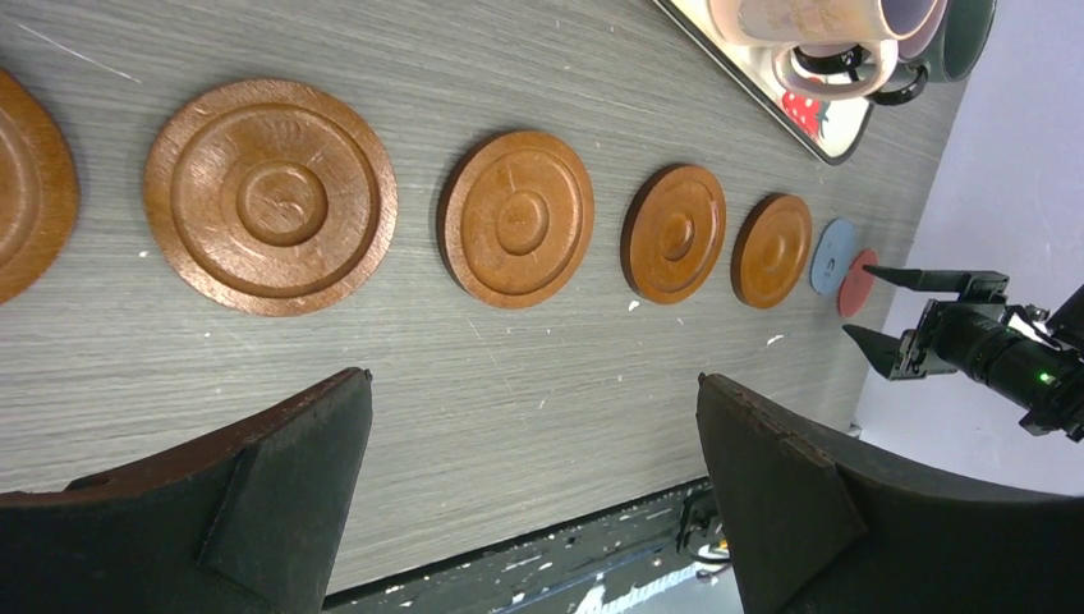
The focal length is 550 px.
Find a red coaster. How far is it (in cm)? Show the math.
Location: (855, 288)
Endpoints: (842, 316), (875, 251)
Span in pixels = sqrt((875 - 842)^2 + (316 - 251)^2) = 73 px
Real span ≈ 8.9 cm
Distance from the camera = focal length * real span / span in pixels = 550 * 8.9 / 73 = 67.1 cm
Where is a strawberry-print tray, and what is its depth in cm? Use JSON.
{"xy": [826, 124], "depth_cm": 51.4}
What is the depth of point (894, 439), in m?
0.76
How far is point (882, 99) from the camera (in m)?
0.45
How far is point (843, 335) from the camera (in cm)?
68.7
